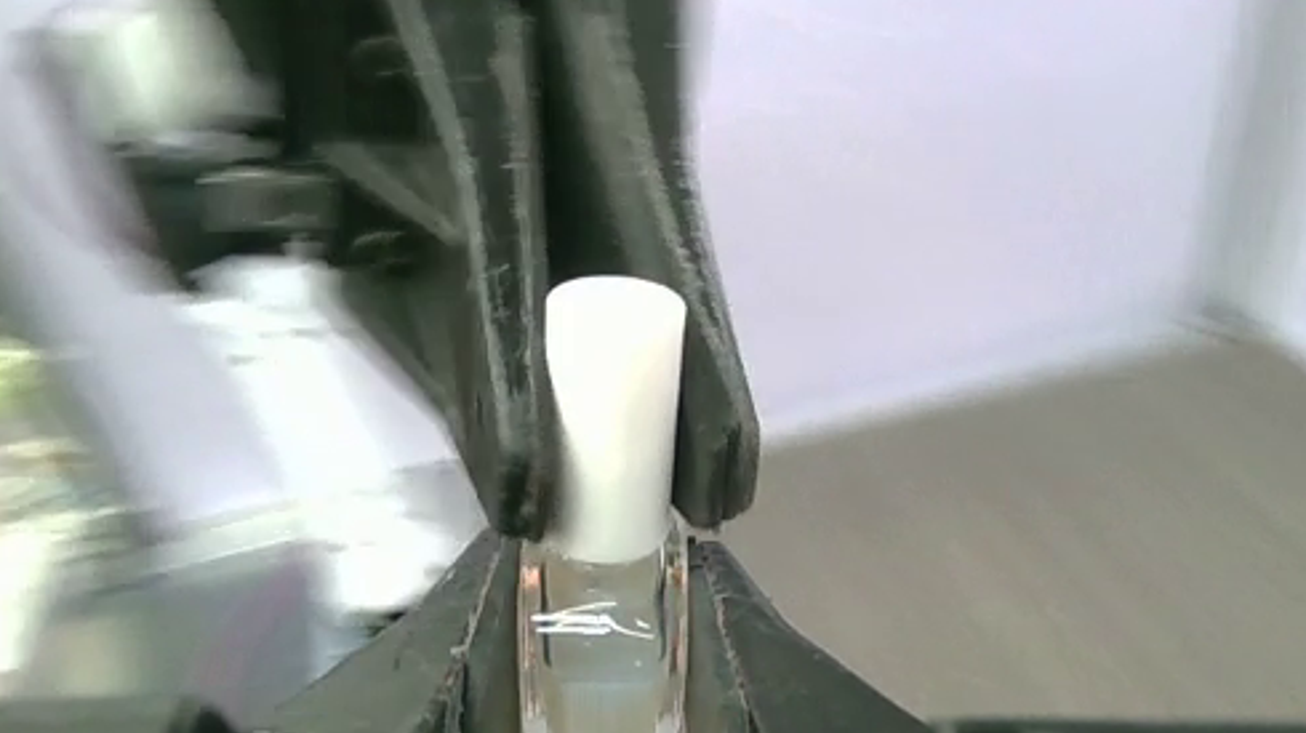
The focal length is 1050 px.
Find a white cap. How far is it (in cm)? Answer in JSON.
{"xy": [611, 329], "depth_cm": 11.2}
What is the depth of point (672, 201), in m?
0.13
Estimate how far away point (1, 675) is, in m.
0.70
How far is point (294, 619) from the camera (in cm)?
78.2
